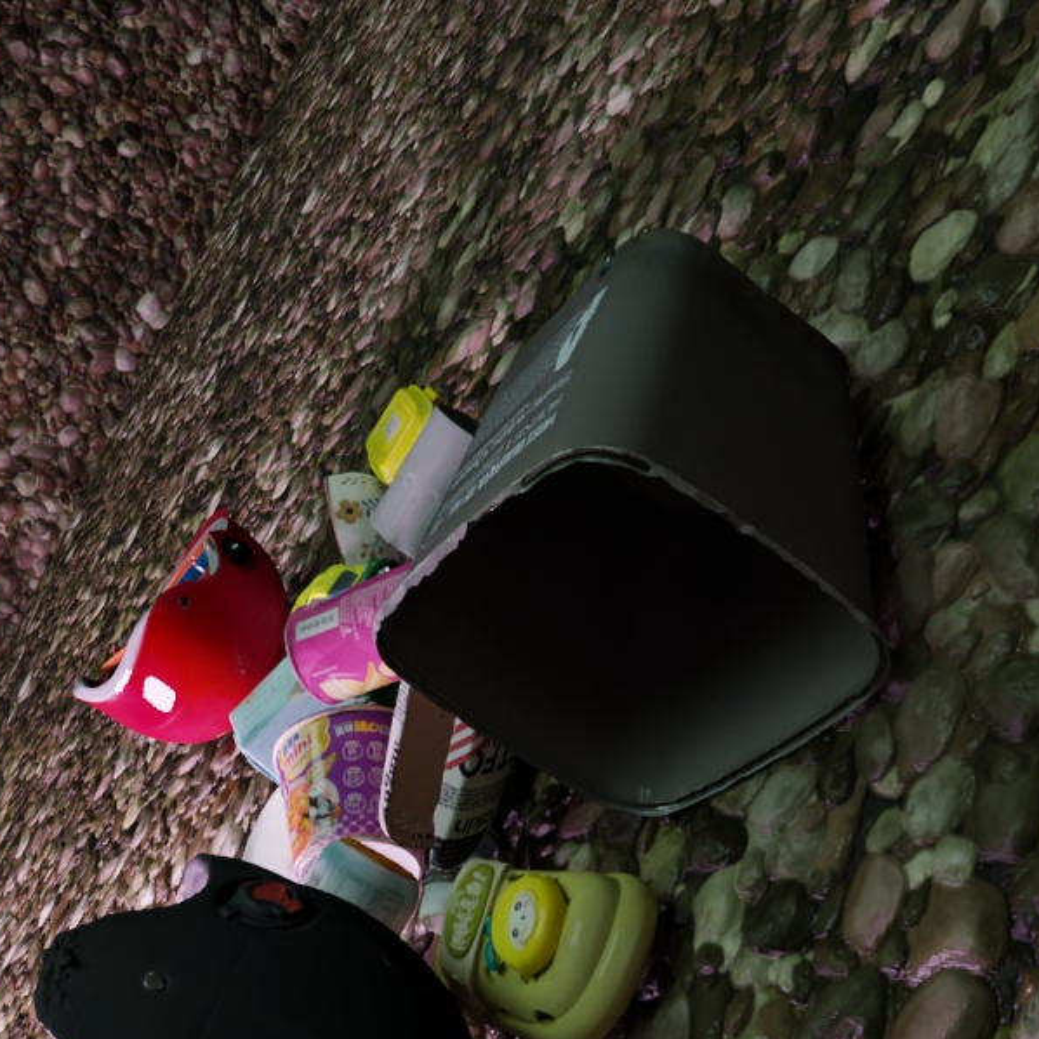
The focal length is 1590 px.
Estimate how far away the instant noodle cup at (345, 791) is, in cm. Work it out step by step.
Endpoints: (302, 720), (301, 877)
True size ~ 10.4 cm
Size in the image = sqrt((302 - 301)**2 + (877 - 720)**2) = 157 px
Distance = focal length * true size / size in the image = 1590 * 10.4 / 157 = 105.3 cm
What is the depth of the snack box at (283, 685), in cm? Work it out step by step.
Endpoints: (375, 559), (256, 769)
True size ~ 18.5 cm
Size in the image = sqrt((375 - 256)**2 + (769 - 559)**2) = 241 px
Distance = focal length * true size / size in the image = 1590 * 18.5 / 241 = 122.1 cm
